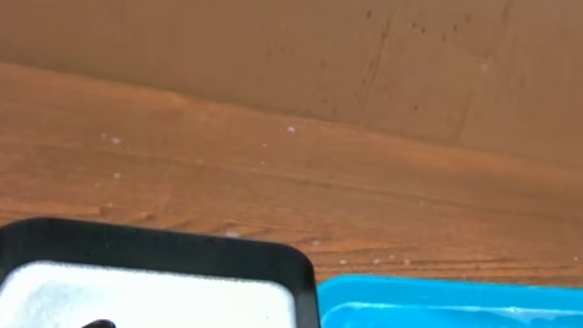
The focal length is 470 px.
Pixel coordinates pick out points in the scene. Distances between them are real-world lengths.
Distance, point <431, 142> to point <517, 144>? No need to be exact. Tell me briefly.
Somewhere around 14 cm.

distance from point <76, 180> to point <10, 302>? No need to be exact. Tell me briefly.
roughly 14 cm

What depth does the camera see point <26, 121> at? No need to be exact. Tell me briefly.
Its depth is about 48 cm.

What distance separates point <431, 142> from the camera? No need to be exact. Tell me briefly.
I'd estimate 64 cm.

